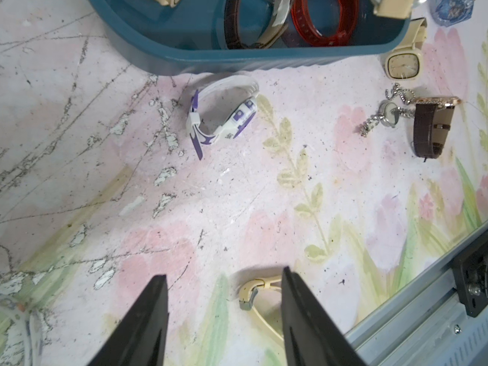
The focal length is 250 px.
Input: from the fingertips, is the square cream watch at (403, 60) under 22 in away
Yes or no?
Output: Yes.
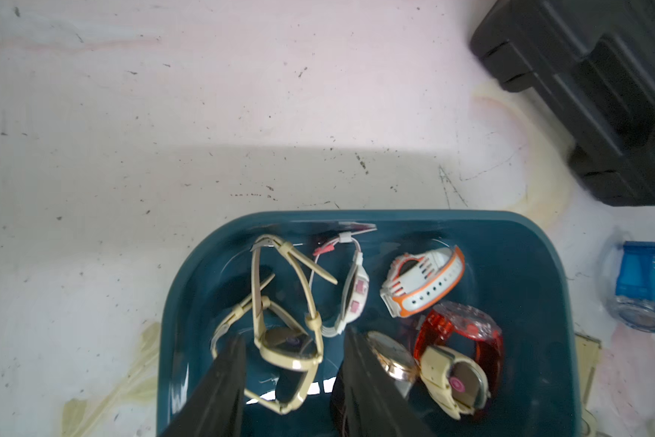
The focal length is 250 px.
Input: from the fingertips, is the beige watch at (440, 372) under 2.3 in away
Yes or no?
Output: No.
